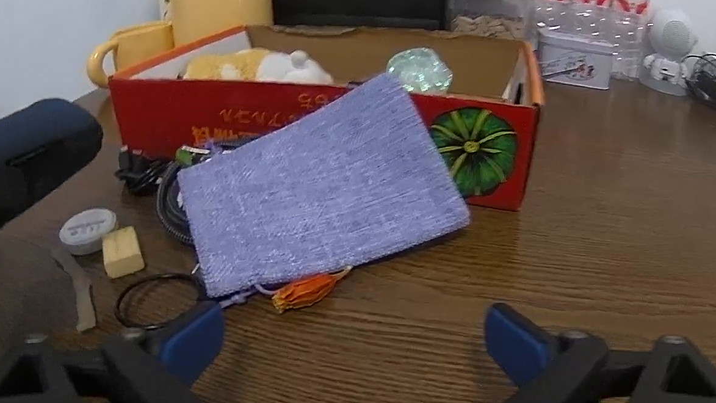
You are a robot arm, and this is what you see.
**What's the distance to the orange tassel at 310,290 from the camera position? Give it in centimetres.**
20.7 cm

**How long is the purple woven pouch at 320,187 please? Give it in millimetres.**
139 mm

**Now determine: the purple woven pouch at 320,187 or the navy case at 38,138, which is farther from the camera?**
the purple woven pouch

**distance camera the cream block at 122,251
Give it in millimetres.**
226 mm

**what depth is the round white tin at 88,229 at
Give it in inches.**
9.7 in

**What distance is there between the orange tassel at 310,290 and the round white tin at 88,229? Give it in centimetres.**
15.2 cm

